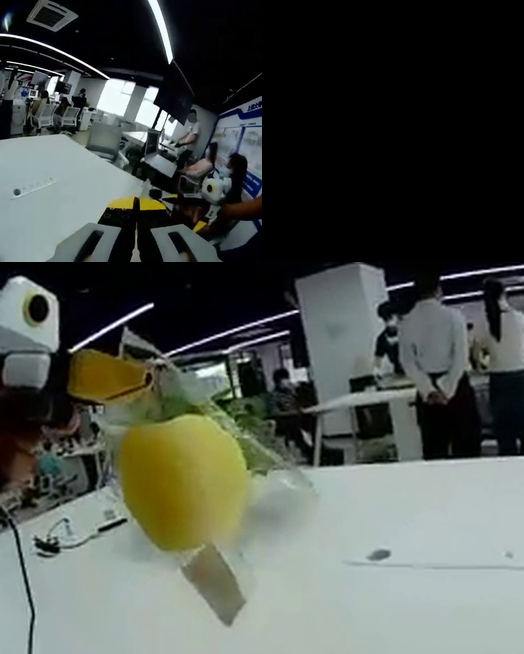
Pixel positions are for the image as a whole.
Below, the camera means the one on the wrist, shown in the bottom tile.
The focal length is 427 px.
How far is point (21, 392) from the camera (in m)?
0.22
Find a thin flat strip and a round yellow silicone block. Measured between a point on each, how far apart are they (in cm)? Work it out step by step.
Thin flat strip: pixel (438, 566), depth ≈ 61.6 cm
Round yellow silicone block: pixel (180, 479), depth ≈ 21.2 cm
Offset in the image plane ≈ 27.4 cm
Depth offset = 61.6 − 21.2 = 40.4 cm
Straight-line distance = √(offset in the image plane² + depth offset²) = √(27.4² + 40.4²) = 48.8 cm
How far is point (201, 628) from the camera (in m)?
0.58
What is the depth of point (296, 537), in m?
0.84
